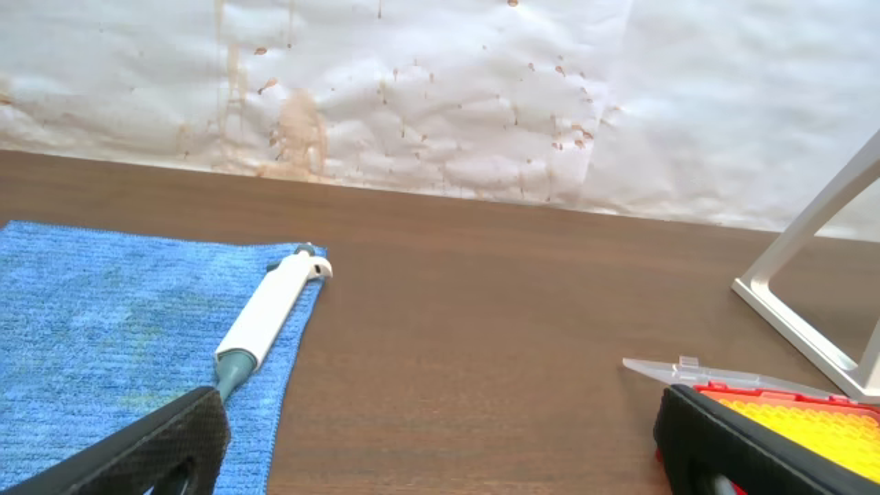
Q: How far forward until the jaws are level with the cloth at column 124, row 303, in centimetres? No need to be exact. Say it as you would aloud.
A: Twenty-one centimetres.
Q: teleop check: sideways distance from claw to the cloth at column 124, row 303, in centimetres? No need to be exact. Say it as you would aloud.
A: Twenty-five centimetres left.
